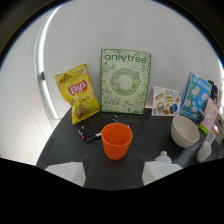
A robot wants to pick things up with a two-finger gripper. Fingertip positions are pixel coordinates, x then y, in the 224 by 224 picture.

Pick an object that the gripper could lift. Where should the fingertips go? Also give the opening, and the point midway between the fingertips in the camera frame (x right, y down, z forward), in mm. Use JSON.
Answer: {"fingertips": [[99, 138], [133, 141]], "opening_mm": 90, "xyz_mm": [11, 73, 219]}

